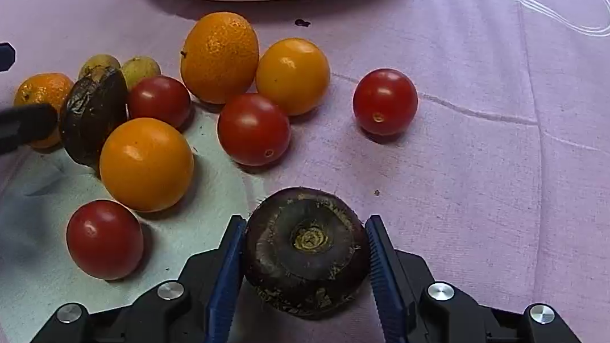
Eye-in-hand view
- Please report the distance between the lens and the dark fruit at pixel (306, 264). Measure in centimeters.
- 9.8 cm
- Please report the distance between the lens and the dark red tomato at pixel (253, 127). Measure in centimeters.
- 13.4 cm
- Let's figure out how wide the dark fruit at pixel (306, 264) is. Measure in centimeters.
- 4.0 cm
- width of the dark red tomato at pixel (253, 127), in centimeters?
- 3.0 cm
